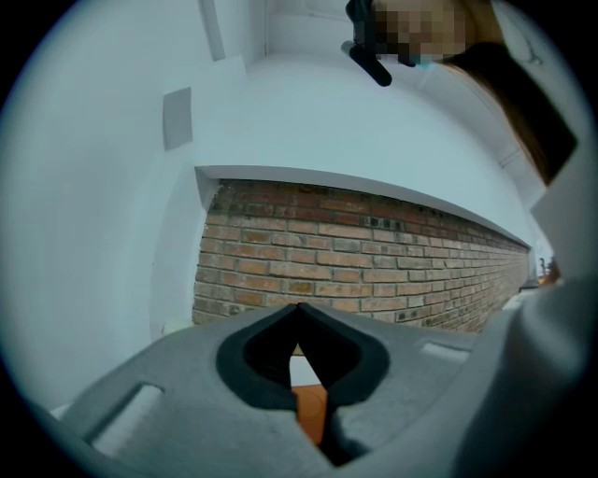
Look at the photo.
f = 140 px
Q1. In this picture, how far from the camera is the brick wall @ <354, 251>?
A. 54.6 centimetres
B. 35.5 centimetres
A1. A.

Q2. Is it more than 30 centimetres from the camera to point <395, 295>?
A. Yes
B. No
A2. A.

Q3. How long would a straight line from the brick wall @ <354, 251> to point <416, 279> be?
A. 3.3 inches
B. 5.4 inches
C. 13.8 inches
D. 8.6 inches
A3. C.

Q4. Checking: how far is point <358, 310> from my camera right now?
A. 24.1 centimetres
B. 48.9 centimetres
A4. B.

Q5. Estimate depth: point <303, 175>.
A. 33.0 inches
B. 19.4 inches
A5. B.

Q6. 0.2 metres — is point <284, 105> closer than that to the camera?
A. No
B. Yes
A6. A.

